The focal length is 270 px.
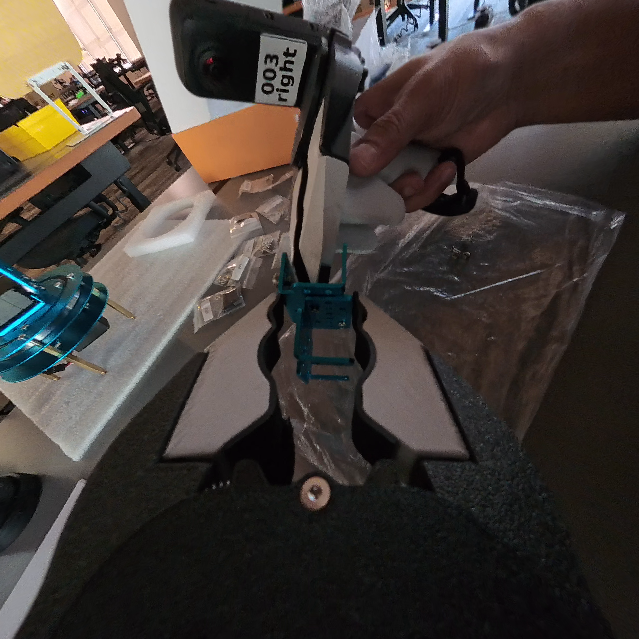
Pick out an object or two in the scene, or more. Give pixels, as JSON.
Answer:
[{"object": "clear plastic bag", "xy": [484, 294]}]

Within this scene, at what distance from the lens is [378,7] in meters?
0.456

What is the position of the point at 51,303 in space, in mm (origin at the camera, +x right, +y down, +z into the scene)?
(-247, -15, 246)

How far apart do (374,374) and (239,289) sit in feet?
0.779

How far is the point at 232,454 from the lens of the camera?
64mm

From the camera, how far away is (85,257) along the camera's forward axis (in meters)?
1.844

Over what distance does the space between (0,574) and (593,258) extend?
0.483m

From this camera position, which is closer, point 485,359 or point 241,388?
point 241,388

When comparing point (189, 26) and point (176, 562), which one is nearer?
point (176, 562)

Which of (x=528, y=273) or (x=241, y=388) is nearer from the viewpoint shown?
(x=241, y=388)

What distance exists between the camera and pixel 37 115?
1019 millimetres

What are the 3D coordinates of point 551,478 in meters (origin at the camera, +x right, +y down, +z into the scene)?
(0.115, 0.079, 0.133)

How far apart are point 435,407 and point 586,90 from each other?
0.258 metres

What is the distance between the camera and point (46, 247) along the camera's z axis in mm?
1582

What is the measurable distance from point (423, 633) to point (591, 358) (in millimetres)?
187

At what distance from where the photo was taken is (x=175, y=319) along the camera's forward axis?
0.295 metres

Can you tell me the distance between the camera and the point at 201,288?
1.024ft

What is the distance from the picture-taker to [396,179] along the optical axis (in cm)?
18.1
